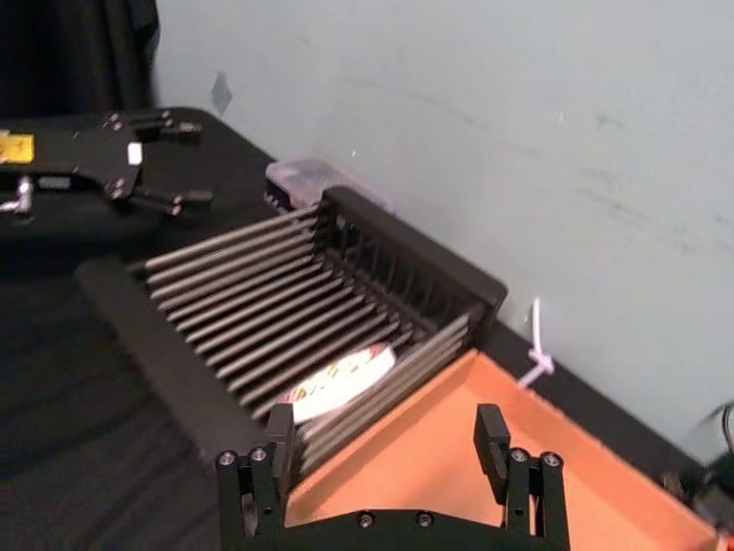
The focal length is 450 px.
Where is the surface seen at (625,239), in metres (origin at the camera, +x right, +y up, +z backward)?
(0.215, 0.036, -0.377)

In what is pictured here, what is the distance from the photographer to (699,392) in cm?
37.1

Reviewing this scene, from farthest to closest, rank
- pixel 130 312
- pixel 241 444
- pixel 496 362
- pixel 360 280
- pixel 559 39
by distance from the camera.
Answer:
1. pixel 360 280
2. pixel 496 362
3. pixel 559 39
4. pixel 130 312
5. pixel 241 444

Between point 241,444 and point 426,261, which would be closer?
point 241,444

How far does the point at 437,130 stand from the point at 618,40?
0.19 m

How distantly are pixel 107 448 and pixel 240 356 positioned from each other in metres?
0.12

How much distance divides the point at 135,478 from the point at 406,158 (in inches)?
16.19

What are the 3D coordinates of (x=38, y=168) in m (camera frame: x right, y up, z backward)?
(-0.244, 0.084, -0.329)

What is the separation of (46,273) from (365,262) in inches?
12.40

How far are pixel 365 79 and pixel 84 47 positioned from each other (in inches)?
25.92

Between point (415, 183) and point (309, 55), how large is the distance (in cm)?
24.2

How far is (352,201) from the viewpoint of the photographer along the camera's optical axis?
46.5 centimetres

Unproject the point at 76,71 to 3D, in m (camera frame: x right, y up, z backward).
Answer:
(-0.579, 0.415, -0.881)

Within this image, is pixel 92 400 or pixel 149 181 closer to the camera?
pixel 92 400

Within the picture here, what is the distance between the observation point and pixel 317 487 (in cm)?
27.8

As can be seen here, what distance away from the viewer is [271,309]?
17.27 inches

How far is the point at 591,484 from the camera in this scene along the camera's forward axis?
1.121 ft

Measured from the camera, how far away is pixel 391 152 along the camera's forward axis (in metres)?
0.54

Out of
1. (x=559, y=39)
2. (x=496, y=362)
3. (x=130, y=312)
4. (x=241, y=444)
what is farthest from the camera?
(x=496, y=362)

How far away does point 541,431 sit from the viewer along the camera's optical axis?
35.9cm

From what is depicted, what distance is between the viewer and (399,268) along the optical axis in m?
0.47

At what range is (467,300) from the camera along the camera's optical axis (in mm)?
383

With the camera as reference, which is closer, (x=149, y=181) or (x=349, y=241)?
(x=349, y=241)
